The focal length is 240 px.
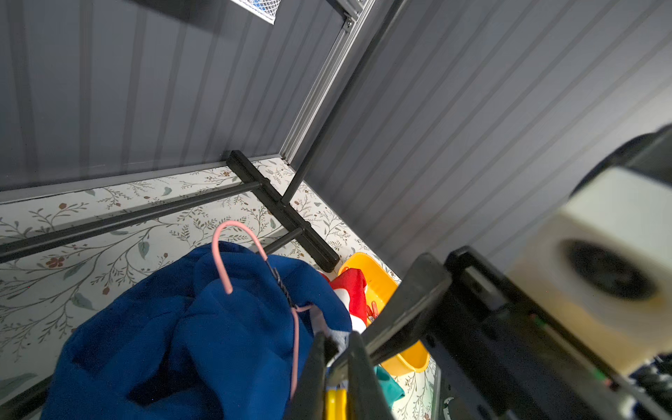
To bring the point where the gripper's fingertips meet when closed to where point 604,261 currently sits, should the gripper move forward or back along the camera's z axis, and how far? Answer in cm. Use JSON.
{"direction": "back", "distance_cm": 2.9}

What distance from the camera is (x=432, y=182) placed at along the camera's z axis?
679mm

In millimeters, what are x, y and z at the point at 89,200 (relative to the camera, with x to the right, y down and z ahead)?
(-395, -14, 377)

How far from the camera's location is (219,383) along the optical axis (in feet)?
0.474

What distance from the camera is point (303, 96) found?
2.426ft

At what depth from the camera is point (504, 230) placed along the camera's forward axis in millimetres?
630

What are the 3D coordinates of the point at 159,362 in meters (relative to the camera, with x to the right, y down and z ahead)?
(-0.123, 0.099, 0.164)

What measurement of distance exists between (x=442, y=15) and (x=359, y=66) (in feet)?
1.083

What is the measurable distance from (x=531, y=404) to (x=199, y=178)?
2.008 feet

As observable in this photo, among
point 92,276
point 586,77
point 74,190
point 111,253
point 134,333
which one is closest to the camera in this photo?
point 134,333

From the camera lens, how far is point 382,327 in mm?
118

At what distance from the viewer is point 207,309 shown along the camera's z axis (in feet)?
0.568

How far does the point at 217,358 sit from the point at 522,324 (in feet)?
0.571

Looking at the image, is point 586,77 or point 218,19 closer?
point 218,19

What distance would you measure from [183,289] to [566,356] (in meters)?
0.282

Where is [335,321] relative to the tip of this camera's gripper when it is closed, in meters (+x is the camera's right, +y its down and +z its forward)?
(0.000, 0.048, 0.126)

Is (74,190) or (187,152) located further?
(187,152)

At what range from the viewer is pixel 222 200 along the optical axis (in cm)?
54.0

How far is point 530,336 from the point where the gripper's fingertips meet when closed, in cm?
8.8

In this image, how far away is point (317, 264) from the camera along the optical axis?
1.876 feet

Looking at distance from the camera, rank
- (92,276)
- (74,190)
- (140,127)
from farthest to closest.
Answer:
(140,127) > (74,190) > (92,276)

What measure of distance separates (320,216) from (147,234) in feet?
1.371

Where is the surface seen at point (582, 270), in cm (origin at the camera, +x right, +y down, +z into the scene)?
(7.8, 1.8, 7.4)

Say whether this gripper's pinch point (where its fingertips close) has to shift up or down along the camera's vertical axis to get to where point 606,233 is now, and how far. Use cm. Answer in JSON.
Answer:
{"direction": "up", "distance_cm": 4.5}

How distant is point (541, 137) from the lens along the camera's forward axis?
0.548 m

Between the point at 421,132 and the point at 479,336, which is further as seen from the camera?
the point at 421,132

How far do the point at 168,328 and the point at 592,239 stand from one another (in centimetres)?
24.3
